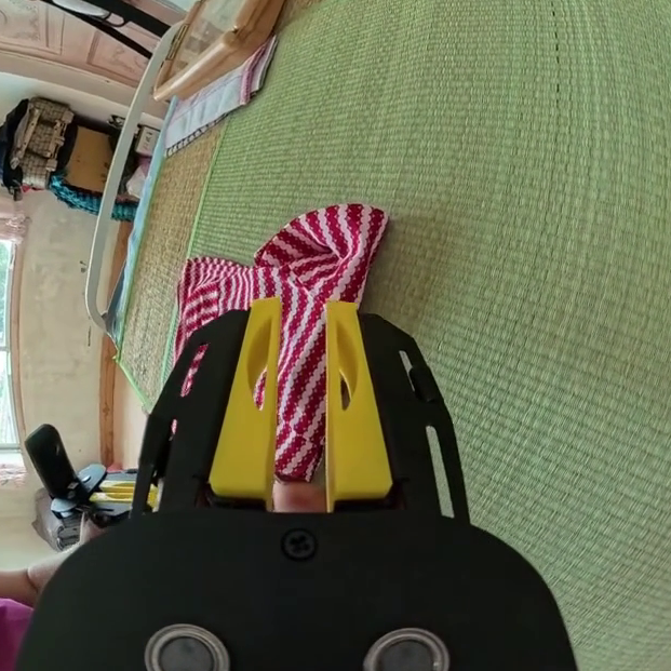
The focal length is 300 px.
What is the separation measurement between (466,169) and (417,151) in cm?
4.3

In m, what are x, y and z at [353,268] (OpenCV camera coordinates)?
(0.013, -0.047, 0.213)

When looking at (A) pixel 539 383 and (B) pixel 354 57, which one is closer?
(A) pixel 539 383

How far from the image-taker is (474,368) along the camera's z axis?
0.193 metres

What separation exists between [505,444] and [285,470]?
0.174m

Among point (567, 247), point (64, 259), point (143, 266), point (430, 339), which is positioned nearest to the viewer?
point (567, 247)

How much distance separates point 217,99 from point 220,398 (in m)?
0.499

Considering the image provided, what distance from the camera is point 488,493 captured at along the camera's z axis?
0.183m

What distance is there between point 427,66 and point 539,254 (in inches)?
7.26

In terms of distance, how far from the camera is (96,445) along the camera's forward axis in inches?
96.16

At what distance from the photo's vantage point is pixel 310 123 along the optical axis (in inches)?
10.81

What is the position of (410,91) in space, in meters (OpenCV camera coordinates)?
(0.070, -0.205, 0.204)

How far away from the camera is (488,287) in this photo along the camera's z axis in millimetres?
186

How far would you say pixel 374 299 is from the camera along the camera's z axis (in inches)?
9.37

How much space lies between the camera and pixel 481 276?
188 millimetres

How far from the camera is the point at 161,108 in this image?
115.5cm

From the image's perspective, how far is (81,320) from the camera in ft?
6.513

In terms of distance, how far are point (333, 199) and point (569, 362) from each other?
228 millimetres

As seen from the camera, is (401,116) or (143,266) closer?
(401,116)

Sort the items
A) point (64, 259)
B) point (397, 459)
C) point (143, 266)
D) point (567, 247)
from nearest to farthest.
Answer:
point (397, 459) → point (567, 247) → point (143, 266) → point (64, 259)

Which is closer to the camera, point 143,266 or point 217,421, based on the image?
point 217,421

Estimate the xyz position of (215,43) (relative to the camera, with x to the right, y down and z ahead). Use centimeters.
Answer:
(-16.3, -42.2, 28.9)

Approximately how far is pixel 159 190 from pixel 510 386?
68.0cm
